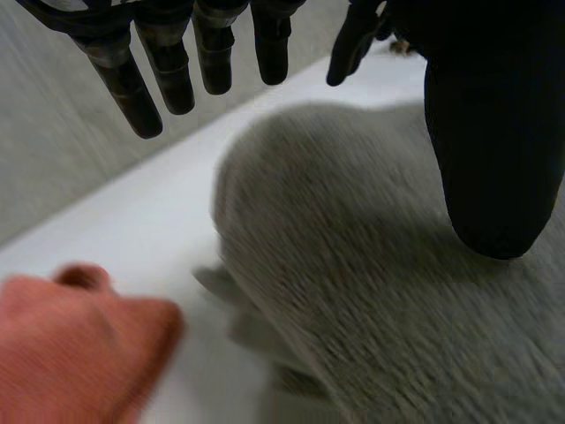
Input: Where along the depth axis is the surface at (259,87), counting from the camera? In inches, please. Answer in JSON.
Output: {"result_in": 30}
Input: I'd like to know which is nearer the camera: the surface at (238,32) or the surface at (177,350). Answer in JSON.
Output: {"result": "surface at (177,350)"}
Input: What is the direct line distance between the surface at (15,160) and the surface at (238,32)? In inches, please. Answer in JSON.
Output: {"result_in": 19}
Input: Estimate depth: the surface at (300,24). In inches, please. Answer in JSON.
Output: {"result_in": 32}
